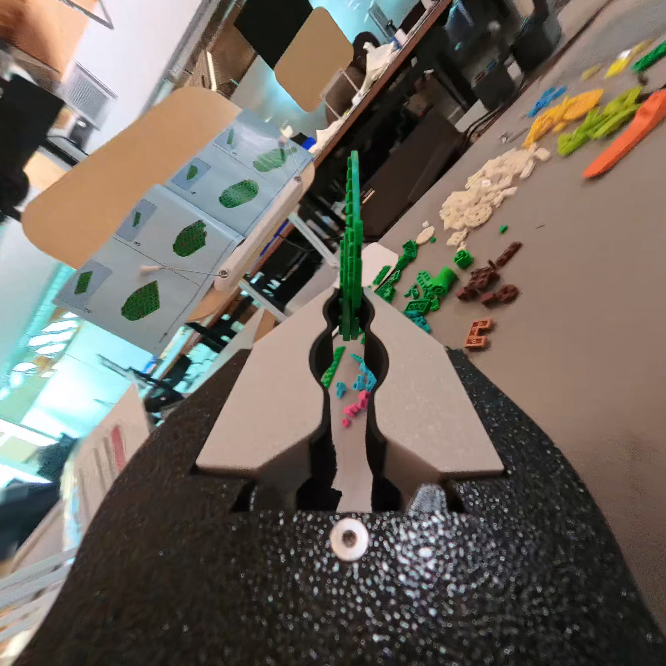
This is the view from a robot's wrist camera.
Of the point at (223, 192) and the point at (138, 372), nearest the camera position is the point at (223, 192).
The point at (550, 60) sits 43.1 cm from the camera.
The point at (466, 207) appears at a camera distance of 35.3 cm.
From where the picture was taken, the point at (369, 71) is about 152.9 cm away.
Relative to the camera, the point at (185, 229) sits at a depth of 39.5 cm.
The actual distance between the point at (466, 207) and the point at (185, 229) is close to 34.2 cm.
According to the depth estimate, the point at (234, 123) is 47.3 cm from the camera.
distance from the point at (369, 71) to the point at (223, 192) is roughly 161.4 cm
